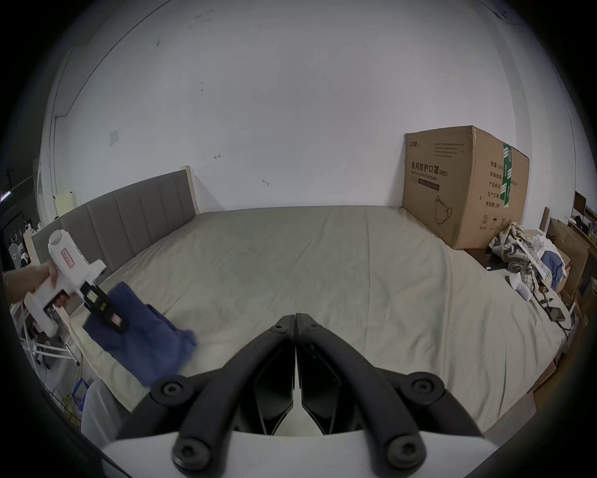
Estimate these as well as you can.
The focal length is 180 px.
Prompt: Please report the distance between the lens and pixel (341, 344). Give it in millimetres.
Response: Estimated at 70 millimeters.

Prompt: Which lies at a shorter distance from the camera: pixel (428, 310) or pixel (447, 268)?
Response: Going with pixel (428, 310).

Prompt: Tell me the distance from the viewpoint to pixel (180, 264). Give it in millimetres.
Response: Roughly 560 millimeters.

